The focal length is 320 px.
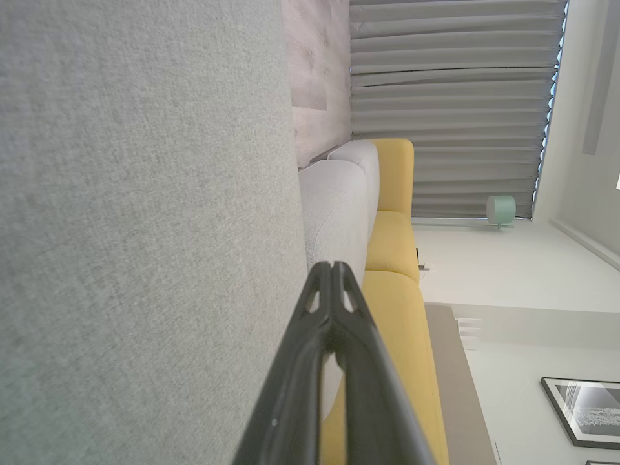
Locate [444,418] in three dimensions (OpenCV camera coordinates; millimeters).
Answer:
(535, 745, 1192)

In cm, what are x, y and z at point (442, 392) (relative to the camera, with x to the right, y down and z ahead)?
(57.9, 70.4, 131.2)

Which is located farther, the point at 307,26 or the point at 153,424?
the point at 307,26

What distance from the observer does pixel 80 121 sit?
0.11m

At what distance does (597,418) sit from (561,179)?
8.701 feet

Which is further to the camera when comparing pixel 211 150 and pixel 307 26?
pixel 307 26

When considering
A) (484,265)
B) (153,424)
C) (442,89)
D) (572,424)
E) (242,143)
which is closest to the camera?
(153,424)

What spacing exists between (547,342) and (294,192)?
2.27 metres

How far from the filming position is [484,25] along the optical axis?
9.645 feet

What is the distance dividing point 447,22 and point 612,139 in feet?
6.00

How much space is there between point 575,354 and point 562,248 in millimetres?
1238

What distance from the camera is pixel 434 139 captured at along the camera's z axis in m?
3.38

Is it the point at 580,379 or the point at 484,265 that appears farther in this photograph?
the point at 484,265

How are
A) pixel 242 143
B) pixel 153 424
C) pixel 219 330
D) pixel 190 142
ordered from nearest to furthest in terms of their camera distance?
pixel 153 424
pixel 190 142
pixel 219 330
pixel 242 143

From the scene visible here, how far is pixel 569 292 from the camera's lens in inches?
77.15

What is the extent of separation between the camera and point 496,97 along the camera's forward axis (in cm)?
311.1

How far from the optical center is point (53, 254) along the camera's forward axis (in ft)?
0.34

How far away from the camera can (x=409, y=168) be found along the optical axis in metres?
2.79

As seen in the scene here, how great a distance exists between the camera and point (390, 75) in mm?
3276

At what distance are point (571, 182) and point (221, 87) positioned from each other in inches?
157.30

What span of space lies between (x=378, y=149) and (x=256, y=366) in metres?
2.76

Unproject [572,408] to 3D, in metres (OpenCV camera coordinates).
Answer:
(1.311, 0.880, 1.420)

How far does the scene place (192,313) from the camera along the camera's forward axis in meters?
0.17
